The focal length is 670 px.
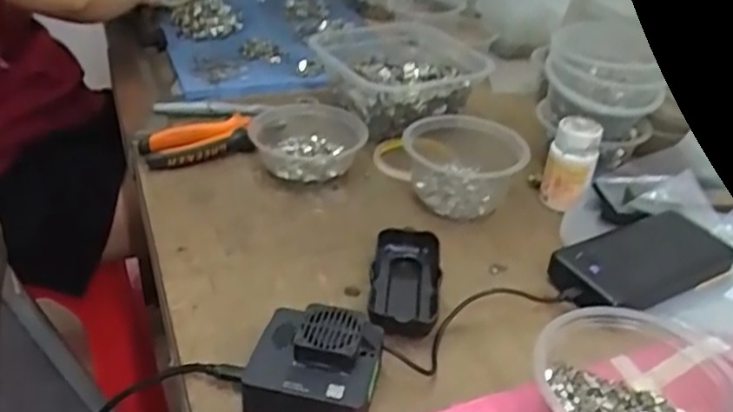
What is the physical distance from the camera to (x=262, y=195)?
631 millimetres

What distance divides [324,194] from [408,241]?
116 mm

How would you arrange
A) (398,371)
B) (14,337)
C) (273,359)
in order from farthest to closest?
(14,337) > (398,371) > (273,359)

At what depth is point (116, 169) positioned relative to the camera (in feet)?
3.112

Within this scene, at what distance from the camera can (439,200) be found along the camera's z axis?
63.5 centimetres

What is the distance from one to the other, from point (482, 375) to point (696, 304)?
20.0cm

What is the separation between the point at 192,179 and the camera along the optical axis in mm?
641

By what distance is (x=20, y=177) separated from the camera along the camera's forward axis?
0.866 meters

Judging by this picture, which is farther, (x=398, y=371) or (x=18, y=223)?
(x=18, y=223)

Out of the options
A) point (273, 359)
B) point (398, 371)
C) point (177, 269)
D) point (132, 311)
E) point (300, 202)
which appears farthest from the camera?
point (132, 311)

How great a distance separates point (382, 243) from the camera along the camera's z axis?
0.553 meters

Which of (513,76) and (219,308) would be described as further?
(513,76)

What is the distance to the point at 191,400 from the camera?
1.415ft

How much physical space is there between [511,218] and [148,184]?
340 mm

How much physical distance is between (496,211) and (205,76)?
39.9 cm

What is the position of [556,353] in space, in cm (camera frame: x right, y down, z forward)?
(11.7, 9.1, 41.5)

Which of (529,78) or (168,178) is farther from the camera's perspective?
(529,78)

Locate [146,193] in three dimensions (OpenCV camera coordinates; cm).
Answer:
(-20.0, -1.1, 61.2)

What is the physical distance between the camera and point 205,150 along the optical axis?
66.2 cm

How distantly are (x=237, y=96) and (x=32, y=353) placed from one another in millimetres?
361

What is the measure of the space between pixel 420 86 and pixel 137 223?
39.0 cm

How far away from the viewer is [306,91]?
2.683 feet

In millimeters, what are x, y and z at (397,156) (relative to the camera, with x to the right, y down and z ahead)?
(33, -54, 724)
